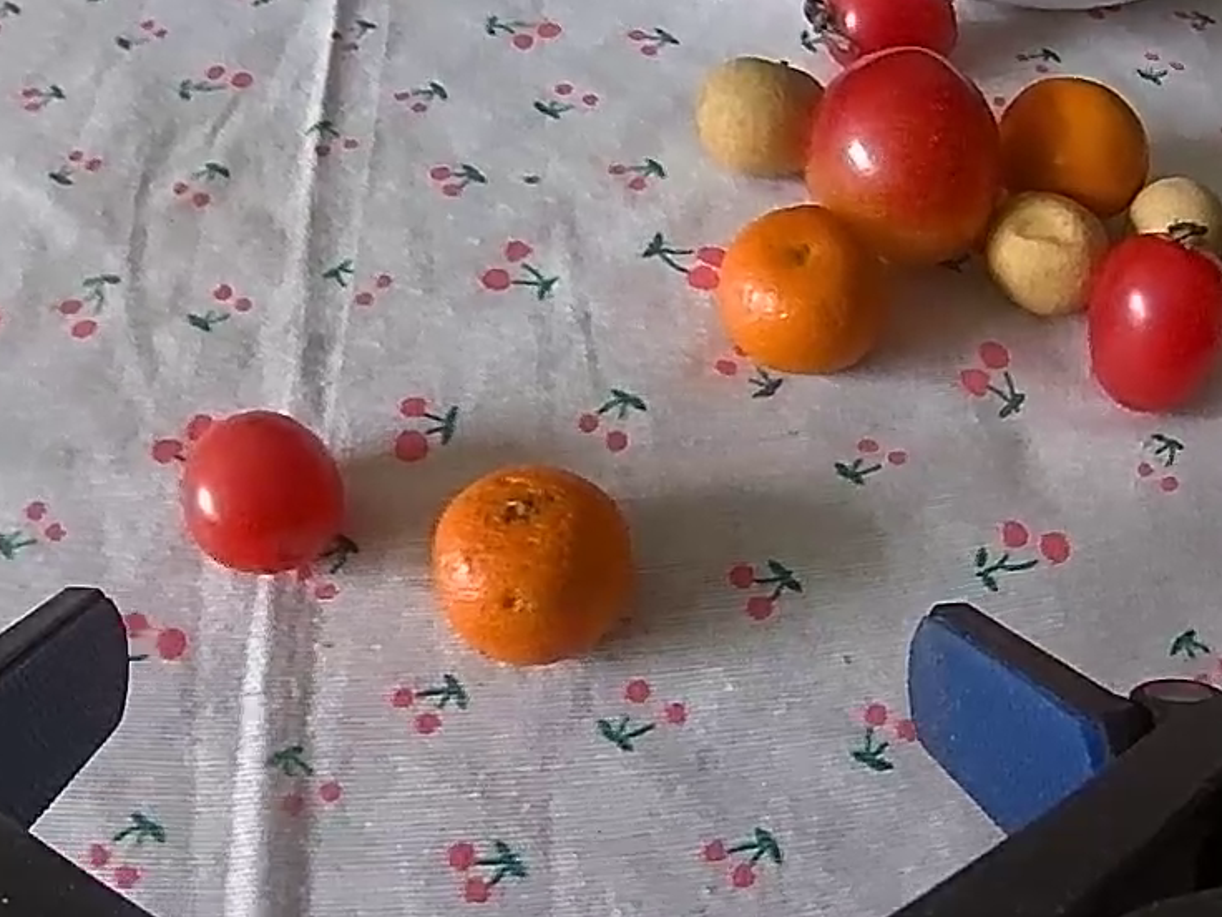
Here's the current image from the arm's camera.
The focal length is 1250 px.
Q1. For someone facing the camera, would it be right to tell them the tomato at (x=263, y=494) is on their right compared to the mandarin at (x=530, y=562)?
A1. yes

Q2. Nudge the tomato at (x=263, y=494) a little leftward in the picture: are the mandarin at (x=530, y=562) and the tomato at (x=263, y=494) then further apart or closer together?
A2. further apart

